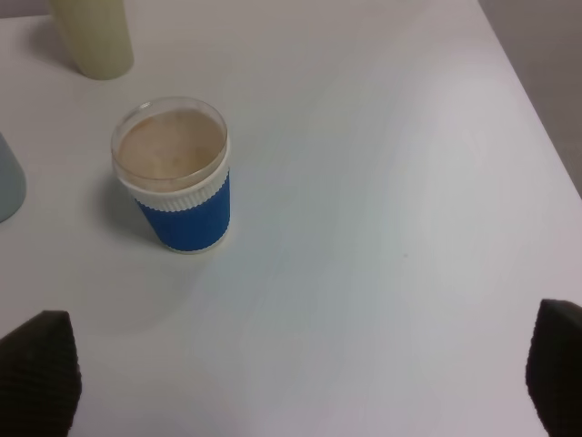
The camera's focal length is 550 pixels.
> Which way is the cup at column 186, row 208 from the gripper, left or right?
[A] right [B] left
B
